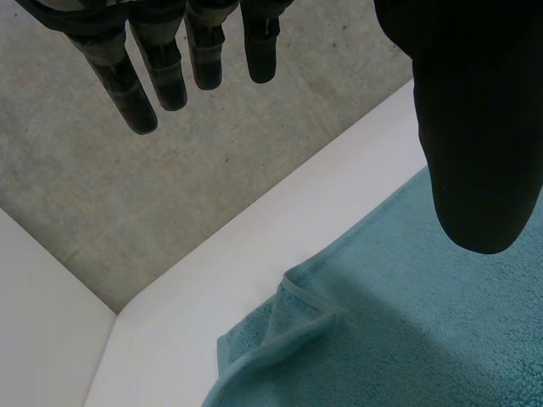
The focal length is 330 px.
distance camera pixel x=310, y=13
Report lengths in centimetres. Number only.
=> 63.0
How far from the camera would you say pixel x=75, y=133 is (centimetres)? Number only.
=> 57.4
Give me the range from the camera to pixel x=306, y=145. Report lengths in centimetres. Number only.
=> 68.2
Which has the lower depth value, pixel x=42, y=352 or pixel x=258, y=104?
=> pixel x=42, y=352
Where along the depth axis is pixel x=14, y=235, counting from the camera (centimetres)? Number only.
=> 54.0
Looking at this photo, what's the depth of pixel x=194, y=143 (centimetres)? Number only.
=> 62.6
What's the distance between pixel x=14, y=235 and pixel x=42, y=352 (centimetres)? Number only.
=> 21.9
